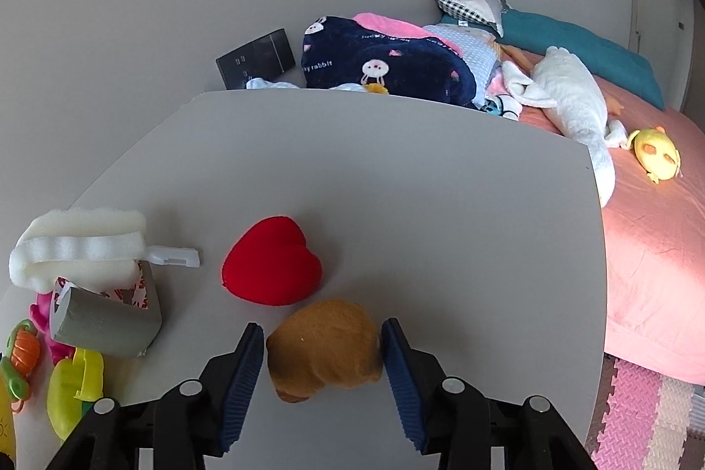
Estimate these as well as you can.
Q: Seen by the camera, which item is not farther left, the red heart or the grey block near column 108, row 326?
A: The red heart.
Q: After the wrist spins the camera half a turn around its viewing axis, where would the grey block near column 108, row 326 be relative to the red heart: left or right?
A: Right.
